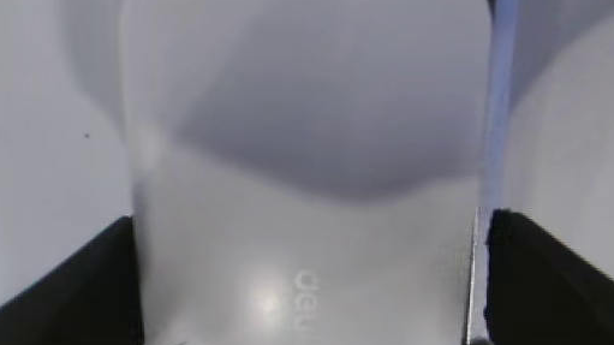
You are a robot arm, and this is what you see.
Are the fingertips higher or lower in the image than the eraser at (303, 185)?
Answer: lower
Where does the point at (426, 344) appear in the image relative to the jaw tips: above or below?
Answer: below
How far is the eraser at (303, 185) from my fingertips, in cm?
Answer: 2.7 centimeters
